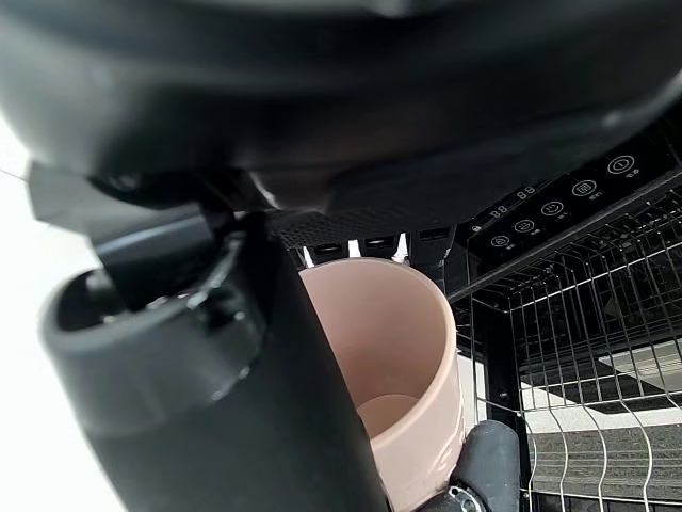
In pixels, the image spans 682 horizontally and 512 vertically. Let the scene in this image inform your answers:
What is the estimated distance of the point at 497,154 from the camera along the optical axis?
6.1 cm

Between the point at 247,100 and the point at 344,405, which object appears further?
the point at 344,405

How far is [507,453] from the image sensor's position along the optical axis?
0.406 feet

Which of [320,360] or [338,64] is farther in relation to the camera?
[320,360]

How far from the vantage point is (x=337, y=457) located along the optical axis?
74 mm

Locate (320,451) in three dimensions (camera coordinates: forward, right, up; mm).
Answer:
(72, -5, -41)

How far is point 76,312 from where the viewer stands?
0.058m

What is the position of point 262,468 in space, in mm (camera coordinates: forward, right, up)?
(65, -16, -41)

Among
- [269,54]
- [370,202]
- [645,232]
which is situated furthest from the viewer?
[645,232]

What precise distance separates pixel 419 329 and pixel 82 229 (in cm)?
10.7

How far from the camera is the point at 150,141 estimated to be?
0.050 m

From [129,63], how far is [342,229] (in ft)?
0.196

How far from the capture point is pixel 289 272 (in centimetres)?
7.2

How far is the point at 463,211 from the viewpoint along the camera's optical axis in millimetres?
82

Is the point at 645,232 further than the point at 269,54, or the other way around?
the point at 645,232

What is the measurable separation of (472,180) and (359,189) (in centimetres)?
2.4

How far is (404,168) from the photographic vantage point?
63 millimetres

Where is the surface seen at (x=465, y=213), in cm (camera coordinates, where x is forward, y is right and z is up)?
(8.4, 3.3, 1.4)

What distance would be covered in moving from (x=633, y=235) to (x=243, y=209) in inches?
16.57

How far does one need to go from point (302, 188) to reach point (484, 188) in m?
0.040

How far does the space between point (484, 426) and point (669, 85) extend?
124 mm

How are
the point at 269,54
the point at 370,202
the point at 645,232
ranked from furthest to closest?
the point at 645,232
the point at 370,202
the point at 269,54

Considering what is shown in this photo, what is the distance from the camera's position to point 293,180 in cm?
6.2
